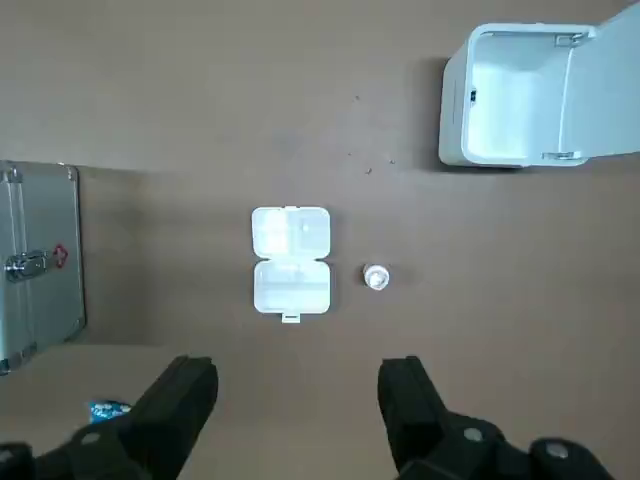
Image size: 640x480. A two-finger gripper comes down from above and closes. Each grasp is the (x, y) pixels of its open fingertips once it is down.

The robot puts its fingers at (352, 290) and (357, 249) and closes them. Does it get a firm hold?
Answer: No

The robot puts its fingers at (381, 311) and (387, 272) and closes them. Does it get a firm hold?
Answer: No

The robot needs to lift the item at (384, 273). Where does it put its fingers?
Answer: [[358, 281], [391, 265]]

